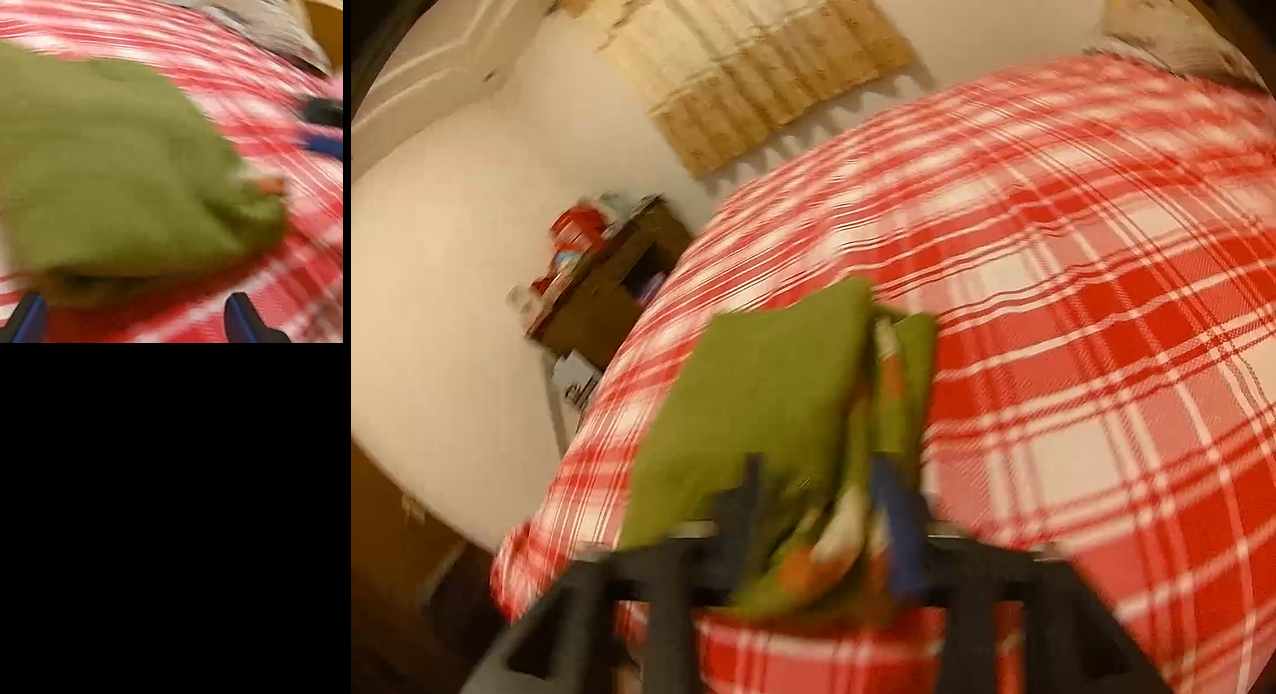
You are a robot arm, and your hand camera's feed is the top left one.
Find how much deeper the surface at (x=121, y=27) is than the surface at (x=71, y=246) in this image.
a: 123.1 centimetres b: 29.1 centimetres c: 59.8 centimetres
c

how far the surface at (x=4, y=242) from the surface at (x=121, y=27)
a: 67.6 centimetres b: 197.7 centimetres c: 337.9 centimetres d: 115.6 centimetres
a

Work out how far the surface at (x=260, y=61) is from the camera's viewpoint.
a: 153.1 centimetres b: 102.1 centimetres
b

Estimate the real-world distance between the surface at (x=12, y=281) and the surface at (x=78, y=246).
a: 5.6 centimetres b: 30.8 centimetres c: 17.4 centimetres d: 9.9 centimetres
a

